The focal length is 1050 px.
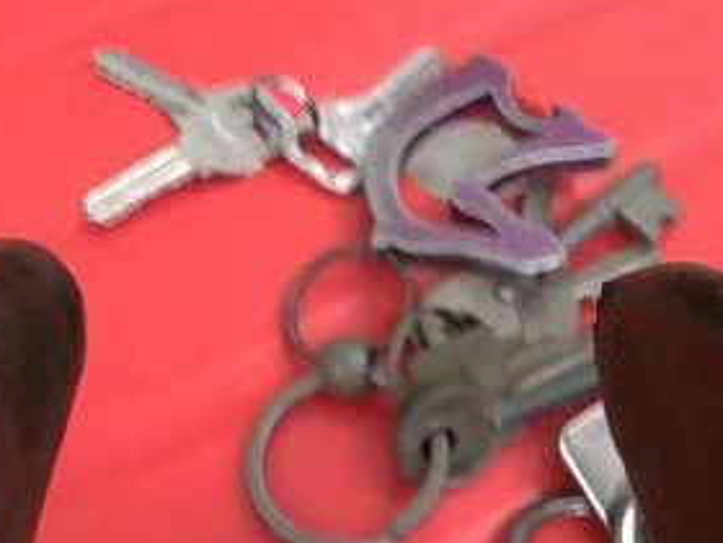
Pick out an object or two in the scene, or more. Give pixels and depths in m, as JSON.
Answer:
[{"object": "keys", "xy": [437, 285], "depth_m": 0.188}]

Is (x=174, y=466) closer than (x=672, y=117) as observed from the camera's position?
Yes

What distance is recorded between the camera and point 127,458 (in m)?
0.177

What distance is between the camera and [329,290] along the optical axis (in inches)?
7.65

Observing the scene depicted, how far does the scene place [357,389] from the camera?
0.591ft

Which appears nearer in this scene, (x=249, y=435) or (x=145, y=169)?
(x=249, y=435)

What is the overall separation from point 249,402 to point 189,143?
0.187 ft

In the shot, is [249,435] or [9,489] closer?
[9,489]

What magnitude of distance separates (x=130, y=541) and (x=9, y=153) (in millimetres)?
87

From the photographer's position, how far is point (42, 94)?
0.220m

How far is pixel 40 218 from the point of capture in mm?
203

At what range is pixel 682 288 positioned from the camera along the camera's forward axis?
0.092 meters

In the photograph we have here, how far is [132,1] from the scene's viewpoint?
0.237 m

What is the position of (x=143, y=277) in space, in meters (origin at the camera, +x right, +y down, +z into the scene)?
(-0.041, 0.001, 0.195)

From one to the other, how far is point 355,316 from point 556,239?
0.038 metres

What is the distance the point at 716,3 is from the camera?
0.786 feet

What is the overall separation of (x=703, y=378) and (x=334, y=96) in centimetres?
14.8

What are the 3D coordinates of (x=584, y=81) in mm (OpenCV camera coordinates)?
(46, -40, 225)
